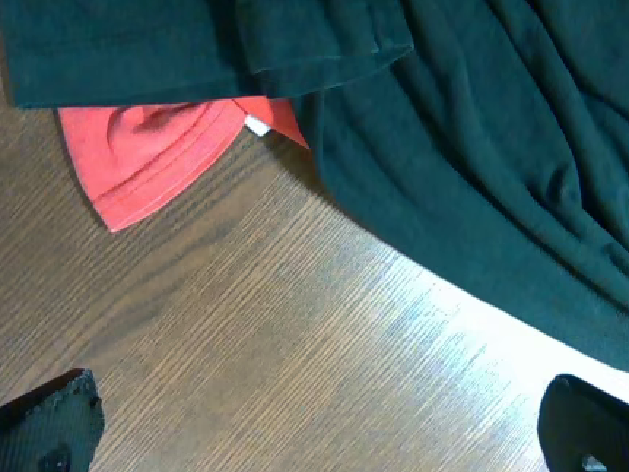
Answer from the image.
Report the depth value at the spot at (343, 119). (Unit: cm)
22.6
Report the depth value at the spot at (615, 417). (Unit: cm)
7.4
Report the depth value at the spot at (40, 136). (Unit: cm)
21.0
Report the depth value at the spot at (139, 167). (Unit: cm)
21.6
